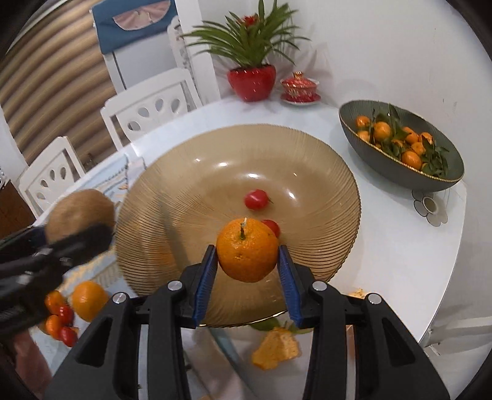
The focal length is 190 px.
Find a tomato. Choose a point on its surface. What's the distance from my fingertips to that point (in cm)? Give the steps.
Where the fingertips would meet: at (247, 255), depth ≈ 12.9 cm
Tomato: at (257, 199), depth ≈ 24.0 cm
Forward = object depth - fingertip depth = 24.0 - 12.9 = 11.1 cm
Right of the fingertips ≈ 1.3 cm
Down from the fingertips ≈ -4.2 cm
Distance = sqrt(forward^2 + right^2 + down^2) = sqrt(11.1^2 + 1.3^2 + (-4.2)^2) = 11.9 cm
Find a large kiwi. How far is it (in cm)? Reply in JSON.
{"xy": [84, 209], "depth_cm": 8.6}
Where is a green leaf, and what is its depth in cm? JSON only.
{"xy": [265, 325], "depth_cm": 16.0}
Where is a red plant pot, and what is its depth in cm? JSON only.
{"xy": [253, 84], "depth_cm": 48.7}
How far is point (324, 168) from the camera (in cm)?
21.4
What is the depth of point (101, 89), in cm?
106.7
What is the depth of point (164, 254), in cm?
21.4
